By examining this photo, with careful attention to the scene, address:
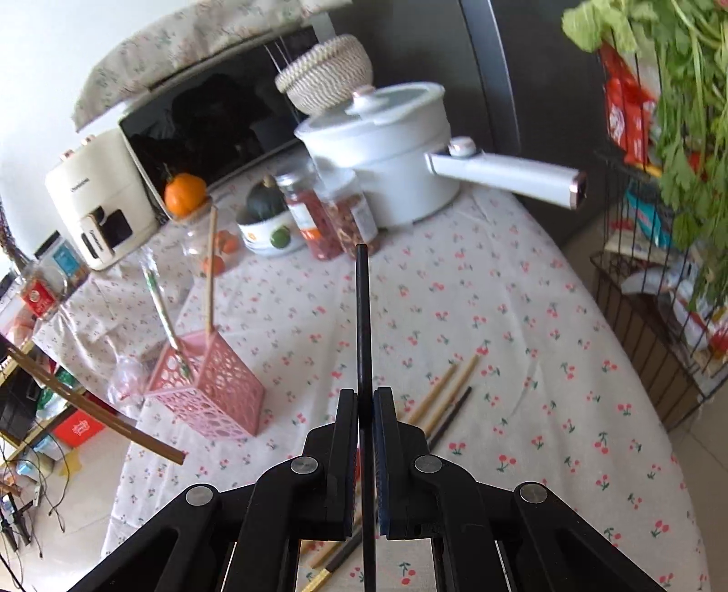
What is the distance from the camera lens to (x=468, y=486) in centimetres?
7.0

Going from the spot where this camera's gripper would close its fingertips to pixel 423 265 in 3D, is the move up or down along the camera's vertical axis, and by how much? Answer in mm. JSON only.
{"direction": "up", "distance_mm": 89}

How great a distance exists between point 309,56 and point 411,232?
13.44 inches

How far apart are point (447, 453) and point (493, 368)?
3.64 inches

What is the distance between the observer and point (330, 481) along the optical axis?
0.074 metres

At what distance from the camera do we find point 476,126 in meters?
0.609

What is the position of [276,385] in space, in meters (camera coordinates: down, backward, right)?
(0.090, -0.368, -0.101)

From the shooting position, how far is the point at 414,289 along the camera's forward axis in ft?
1.339

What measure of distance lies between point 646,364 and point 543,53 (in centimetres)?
60.2

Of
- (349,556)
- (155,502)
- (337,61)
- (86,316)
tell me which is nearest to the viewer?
(349,556)

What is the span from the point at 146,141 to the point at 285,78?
31.3 centimetres

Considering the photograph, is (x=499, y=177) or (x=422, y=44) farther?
(x=422, y=44)

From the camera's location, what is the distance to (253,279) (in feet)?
1.775

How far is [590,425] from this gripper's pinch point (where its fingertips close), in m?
0.212

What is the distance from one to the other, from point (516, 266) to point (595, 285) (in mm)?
231

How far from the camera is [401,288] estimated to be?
0.418 metres

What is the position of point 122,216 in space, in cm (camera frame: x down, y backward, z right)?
(-20.6, -60.3, -55.8)

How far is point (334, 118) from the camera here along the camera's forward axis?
1.496 ft

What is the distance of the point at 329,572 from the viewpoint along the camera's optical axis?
20.0 centimetres

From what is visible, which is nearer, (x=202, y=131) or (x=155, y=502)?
(x=155, y=502)

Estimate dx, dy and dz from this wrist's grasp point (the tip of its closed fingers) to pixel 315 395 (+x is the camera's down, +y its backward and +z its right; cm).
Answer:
(5.7, -21.4, -5.4)

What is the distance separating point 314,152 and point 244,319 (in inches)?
10.43

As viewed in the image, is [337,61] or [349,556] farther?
[337,61]

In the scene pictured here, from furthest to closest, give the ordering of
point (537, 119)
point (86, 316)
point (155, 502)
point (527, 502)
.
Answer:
point (86, 316) > point (537, 119) > point (155, 502) > point (527, 502)

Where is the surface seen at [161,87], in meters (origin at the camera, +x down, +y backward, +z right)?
(-0.430, -0.465, -0.401)

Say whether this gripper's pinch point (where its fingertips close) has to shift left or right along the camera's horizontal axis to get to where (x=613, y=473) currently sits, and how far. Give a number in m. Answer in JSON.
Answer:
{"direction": "right", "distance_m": 0.188}

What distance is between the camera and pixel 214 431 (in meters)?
0.317
